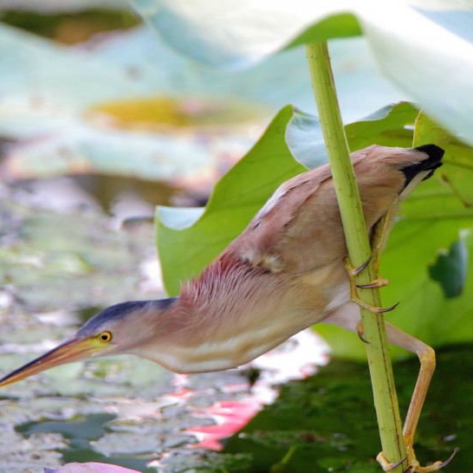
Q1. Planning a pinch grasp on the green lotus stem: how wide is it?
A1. 10 mm

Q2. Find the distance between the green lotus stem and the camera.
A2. 646 mm

